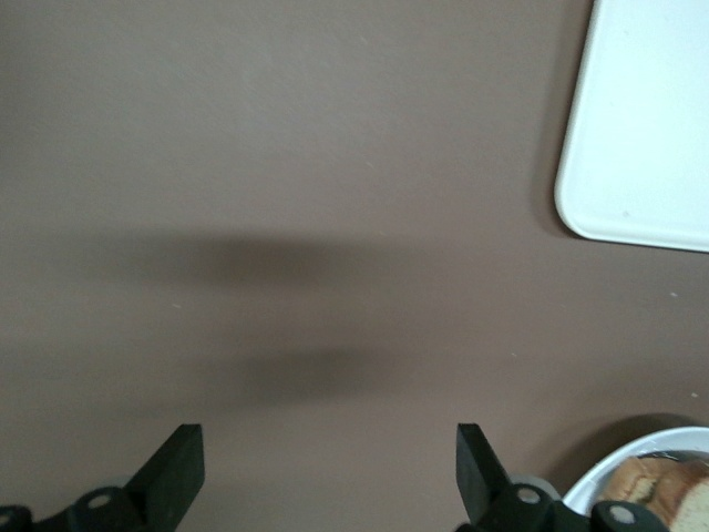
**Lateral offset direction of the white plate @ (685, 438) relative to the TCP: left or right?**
For the white plate @ (685, 438), it's right.

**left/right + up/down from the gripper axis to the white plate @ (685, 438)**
It's 258 mm to the right and 78 mm down in the gripper's frame.

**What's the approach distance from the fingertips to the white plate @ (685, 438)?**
Approximately 153 mm.

